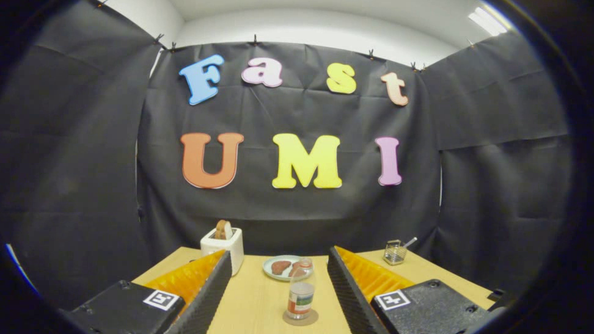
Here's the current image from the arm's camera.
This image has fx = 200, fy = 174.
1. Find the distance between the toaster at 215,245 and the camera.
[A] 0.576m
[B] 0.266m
[A] 0.576m
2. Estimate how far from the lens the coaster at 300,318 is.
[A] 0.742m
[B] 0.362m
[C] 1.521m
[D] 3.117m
[B] 0.362m
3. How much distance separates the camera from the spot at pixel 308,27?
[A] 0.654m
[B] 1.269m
[B] 1.269m
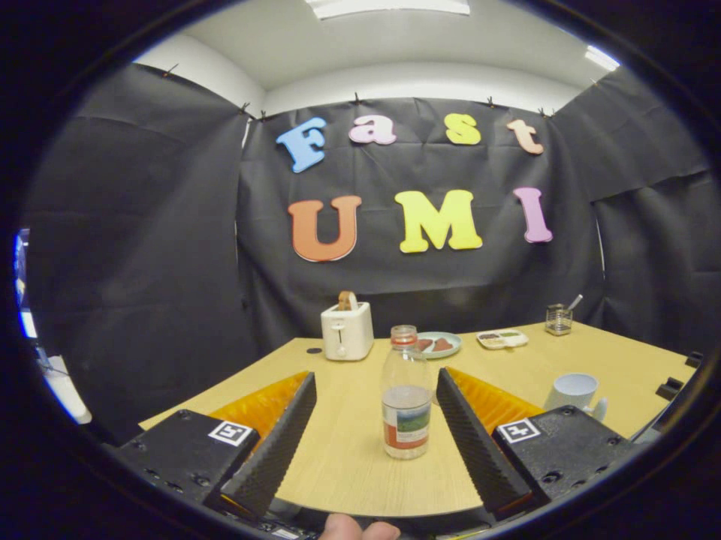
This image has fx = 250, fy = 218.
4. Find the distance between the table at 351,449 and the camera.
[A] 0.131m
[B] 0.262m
[B] 0.262m
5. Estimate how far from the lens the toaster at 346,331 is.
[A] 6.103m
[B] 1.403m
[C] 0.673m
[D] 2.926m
[C] 0.673m
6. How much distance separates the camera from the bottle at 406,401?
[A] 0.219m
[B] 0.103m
[A] 0.219m
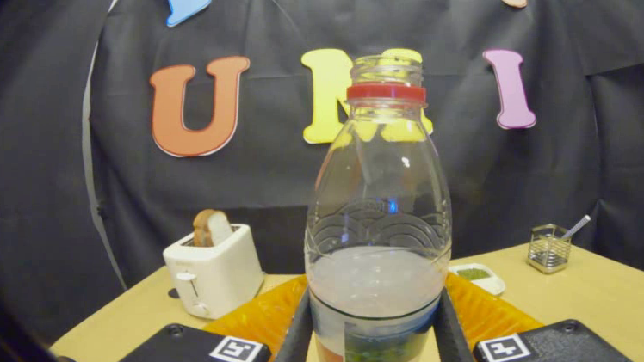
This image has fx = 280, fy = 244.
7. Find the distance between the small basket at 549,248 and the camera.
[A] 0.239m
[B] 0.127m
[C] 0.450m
[C] 0.450m
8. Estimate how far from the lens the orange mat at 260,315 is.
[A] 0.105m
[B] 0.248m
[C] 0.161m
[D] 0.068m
[A] 0.105m
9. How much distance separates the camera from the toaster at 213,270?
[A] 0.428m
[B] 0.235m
[A] 0.428m
